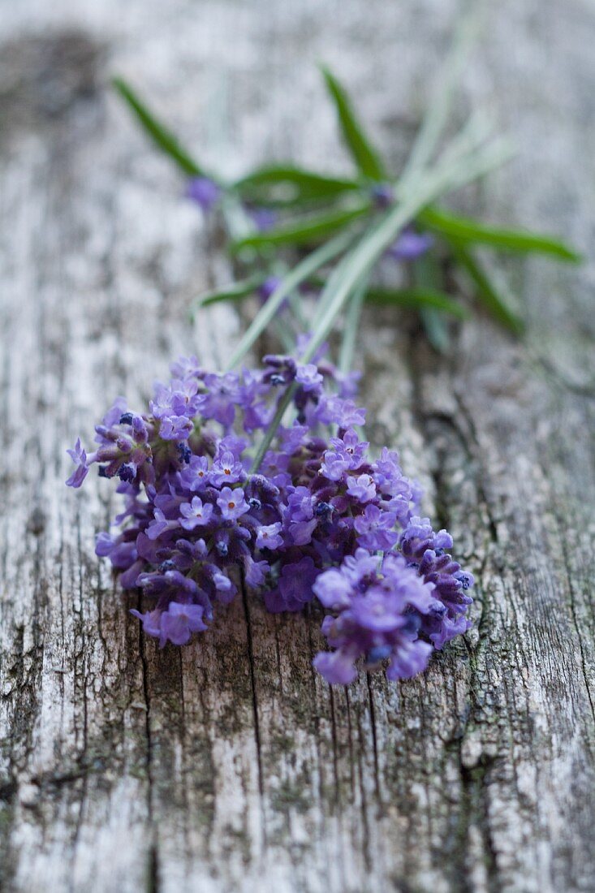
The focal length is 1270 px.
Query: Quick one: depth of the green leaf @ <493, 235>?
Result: Around 15.7 inches.
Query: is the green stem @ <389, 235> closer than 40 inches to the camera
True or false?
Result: True.
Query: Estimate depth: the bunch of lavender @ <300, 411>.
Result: Around 12.7 inches.
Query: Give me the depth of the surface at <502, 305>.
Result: Around 16.1 inches.
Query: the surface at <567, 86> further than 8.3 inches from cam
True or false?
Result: True.
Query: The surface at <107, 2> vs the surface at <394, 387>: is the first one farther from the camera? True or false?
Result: True.
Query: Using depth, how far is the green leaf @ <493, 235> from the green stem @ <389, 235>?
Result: Around 1.3 inches.
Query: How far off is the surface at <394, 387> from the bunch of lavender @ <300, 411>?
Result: Around 2.8 inches.
